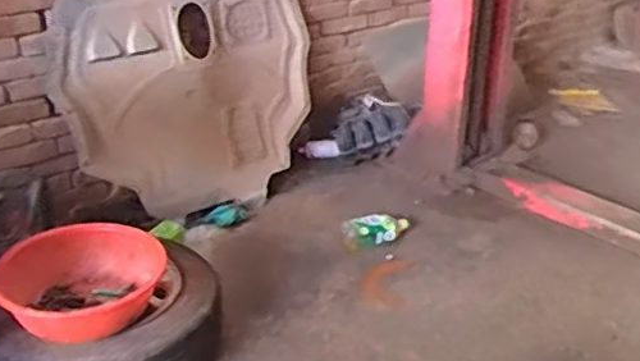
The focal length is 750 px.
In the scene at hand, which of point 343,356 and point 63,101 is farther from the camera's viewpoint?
point 63,101

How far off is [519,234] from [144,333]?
1285 millimetres

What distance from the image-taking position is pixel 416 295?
207.3cm

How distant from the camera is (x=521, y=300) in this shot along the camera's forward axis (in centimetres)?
206.9

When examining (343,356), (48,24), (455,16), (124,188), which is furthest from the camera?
(455,16)

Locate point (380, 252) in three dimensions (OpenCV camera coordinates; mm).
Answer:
(181, 216, 2241)

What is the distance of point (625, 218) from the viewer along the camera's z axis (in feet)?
8.000

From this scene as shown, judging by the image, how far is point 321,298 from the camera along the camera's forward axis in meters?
2.044

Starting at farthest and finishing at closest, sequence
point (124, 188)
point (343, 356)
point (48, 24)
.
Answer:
point (124, 188), point (48, 24), point (343, 356)

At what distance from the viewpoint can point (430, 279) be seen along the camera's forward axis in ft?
7.043

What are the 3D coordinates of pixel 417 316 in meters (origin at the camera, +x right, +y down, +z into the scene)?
(0.259, 0.361, 1.991)

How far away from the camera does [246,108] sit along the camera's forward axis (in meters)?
2.494

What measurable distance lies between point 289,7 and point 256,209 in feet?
2.489

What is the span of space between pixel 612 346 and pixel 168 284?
44.33 inches

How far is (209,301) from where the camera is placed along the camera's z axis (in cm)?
176.8

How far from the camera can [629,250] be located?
2262 mm

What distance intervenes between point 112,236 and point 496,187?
139.1cm

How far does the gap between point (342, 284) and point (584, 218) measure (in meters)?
0.858

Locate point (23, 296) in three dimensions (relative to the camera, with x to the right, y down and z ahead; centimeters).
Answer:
(-62.6, 24.5, 158.7)

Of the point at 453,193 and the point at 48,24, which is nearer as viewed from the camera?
the point at 48,24

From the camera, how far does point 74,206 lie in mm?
2297

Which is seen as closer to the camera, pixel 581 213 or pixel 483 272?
pixel 483 272

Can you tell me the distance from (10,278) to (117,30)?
2.917 ft
